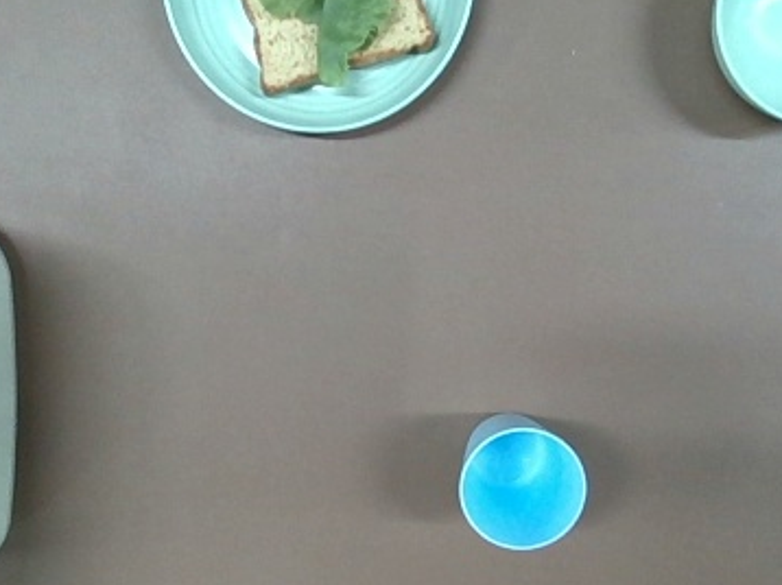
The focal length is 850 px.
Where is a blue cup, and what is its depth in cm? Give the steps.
Location: (525, 487)
Opposite edges: (461, 482), (586, 482)
Size in the image = 586 - 461 = 125 px
Actual size: about 8.4 cm
Depth = focal length * actual size / size in the image = 850 * 8.4 / 125 = 57.1 cm
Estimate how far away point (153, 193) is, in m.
0.578
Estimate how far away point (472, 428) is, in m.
0.596
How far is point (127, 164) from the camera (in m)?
0.575
